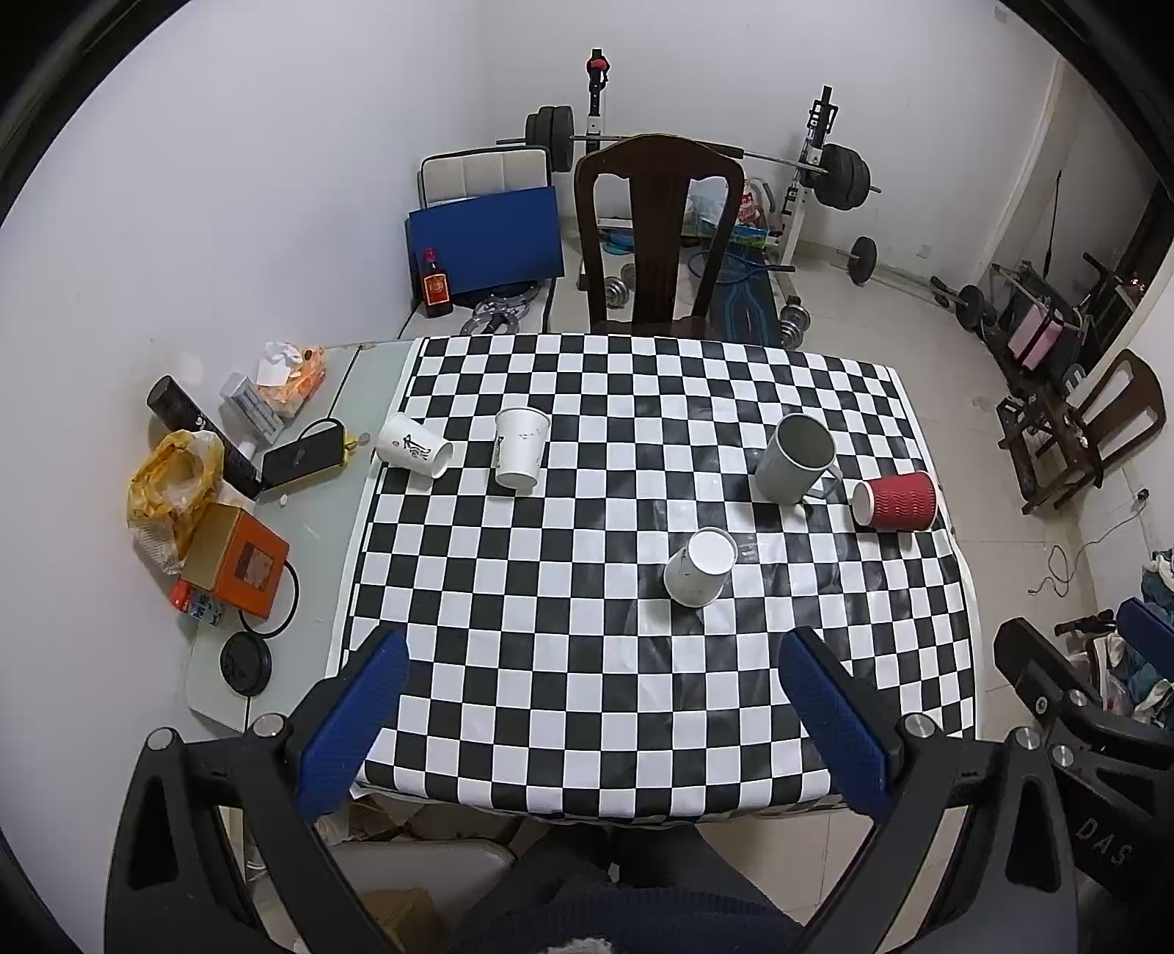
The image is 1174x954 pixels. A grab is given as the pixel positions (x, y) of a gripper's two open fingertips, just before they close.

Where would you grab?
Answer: [[768, 434], [827, 476]]

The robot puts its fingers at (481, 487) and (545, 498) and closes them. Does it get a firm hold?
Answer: No

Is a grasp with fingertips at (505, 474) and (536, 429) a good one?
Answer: No

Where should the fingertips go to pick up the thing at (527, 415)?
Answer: [[492, 451], [551, 451]]

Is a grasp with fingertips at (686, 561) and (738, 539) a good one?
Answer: No

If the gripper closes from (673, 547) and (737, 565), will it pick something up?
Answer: Yes

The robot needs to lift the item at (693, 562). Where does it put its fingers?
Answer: [[672, 546], [732, 586]]

